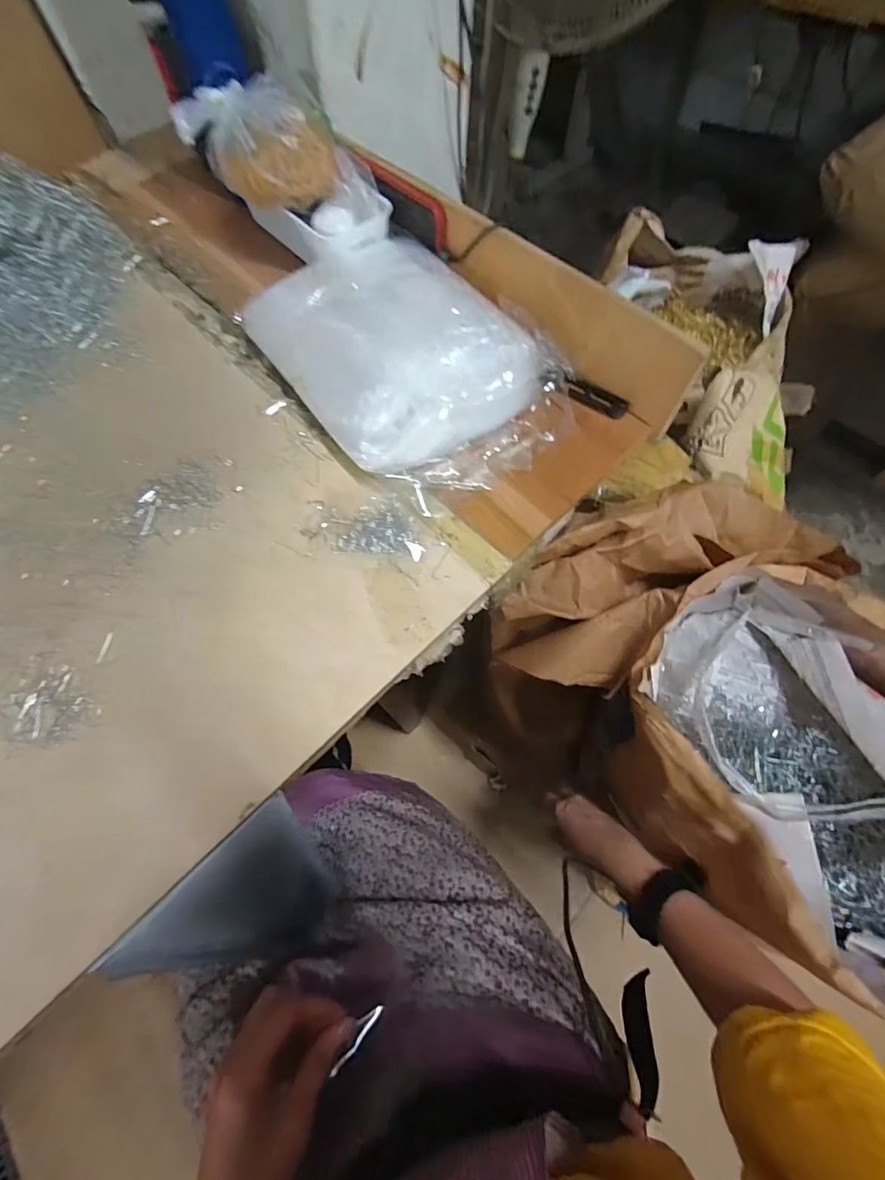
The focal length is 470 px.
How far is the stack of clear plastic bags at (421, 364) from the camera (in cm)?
44.5
